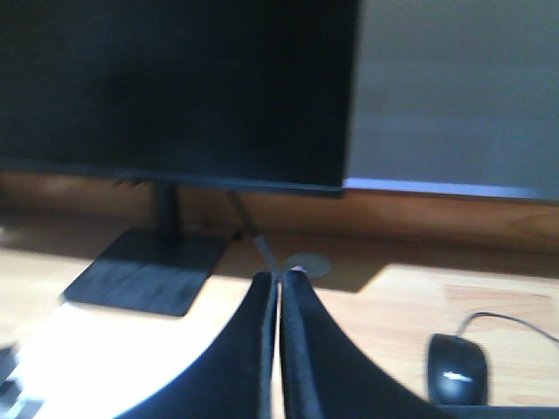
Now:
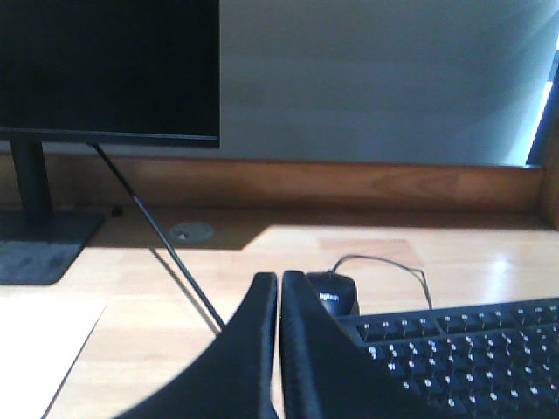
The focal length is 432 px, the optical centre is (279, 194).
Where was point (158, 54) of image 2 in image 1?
[285, 107]
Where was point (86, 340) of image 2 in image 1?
hidden
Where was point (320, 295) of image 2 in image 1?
[448, 372]
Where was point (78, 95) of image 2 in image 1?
[209, 146]
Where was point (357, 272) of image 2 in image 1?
[489, 337]
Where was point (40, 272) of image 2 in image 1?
[172, 303]
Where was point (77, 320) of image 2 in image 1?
hidden
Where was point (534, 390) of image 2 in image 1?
out of view
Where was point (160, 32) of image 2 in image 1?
[288, 86]
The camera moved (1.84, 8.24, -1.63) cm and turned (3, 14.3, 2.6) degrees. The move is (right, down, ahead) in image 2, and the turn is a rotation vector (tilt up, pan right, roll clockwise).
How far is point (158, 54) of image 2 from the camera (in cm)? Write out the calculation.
Same point in image 1: (285, 107)
Lens distortion: small
Without the rotation = (285, 107) rotated by (-3, -14.3, -2.6) degrees = (172, 131)
Parallax in y = 131 - 54 = 77 px
Pixels from centre = 131 - 194 = -63 px
Depth = (focal length * move down - pixels from centre * move ahead) / parallax = (432 * 8.24 - (-63) * (-1.63)) / 77 = (3559.68 - 102.69) / 77 = 3456.99 / 77 = 44.9 cm
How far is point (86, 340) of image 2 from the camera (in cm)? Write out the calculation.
Same point in image 1: hidden, so can't triangulate
Depth by eye ≈ 41.6 cm
